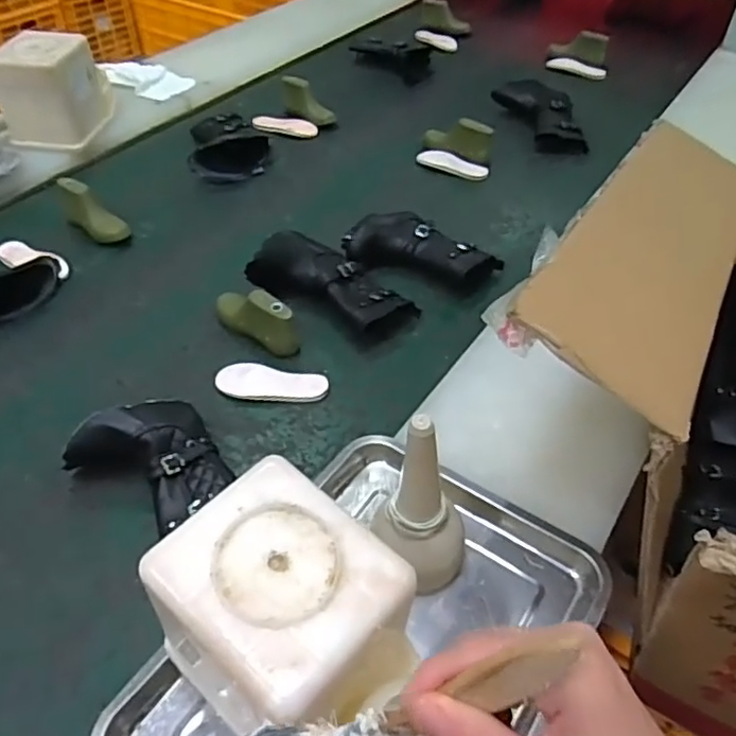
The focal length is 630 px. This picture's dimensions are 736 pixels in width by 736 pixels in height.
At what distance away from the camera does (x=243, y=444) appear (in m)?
0.76

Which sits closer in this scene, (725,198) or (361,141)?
(725,198)

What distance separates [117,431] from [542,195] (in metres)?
0.83

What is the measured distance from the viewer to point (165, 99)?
53.47 inches

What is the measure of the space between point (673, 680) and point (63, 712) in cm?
54.5

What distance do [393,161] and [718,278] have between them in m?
0.77

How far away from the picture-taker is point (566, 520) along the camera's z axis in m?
0.64

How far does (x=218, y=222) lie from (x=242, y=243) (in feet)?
0.26

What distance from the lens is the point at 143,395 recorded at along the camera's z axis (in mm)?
822

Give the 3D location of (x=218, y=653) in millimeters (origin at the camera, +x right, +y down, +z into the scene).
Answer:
(-92, 176, 389)

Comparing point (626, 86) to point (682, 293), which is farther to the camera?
point (626, 86)

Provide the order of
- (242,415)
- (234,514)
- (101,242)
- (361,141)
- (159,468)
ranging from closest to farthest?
(234,514) → (159,468) → (242,415) → (101,242) → (361,141)

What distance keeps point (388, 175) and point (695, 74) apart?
2.897 ft

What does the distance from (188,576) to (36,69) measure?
1.05 metres

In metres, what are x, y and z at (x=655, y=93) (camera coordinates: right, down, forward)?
(0.650, -0.618, 1.425)

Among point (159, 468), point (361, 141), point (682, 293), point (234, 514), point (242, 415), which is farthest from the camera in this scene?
point (361, 141)

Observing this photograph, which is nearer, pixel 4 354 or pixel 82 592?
pixel 82 592

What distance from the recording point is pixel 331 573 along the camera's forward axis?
16.55 inches

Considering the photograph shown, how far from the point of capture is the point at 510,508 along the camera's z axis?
630mm

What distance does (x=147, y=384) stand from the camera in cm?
83.2

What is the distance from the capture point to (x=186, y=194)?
45.46 inches

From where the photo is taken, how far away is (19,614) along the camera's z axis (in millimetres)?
635

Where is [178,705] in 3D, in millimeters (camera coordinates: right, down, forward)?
(-157, 281, 525)
